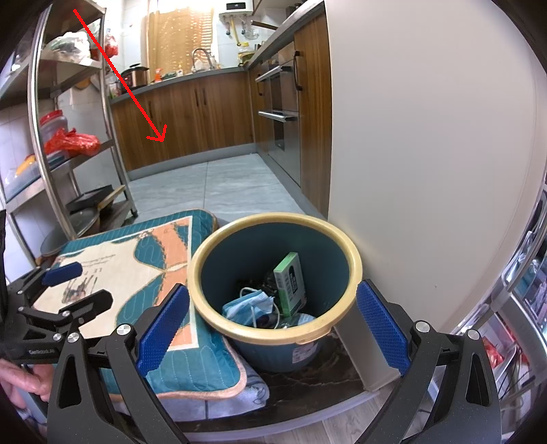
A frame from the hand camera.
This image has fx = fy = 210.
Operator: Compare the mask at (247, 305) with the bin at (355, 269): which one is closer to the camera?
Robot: the bin
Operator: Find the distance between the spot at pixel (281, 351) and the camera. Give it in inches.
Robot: 10.2 inches
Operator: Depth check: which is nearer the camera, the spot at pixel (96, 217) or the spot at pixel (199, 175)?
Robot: the spot at pixel (96, 217)
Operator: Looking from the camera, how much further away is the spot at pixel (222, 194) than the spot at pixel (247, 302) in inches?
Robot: 31.7 inches
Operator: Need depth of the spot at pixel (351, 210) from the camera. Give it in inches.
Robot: 12.4 inches
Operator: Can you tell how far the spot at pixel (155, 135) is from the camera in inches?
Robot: 56.1 inches
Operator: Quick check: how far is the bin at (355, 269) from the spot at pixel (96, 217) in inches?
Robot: 33.4 inches
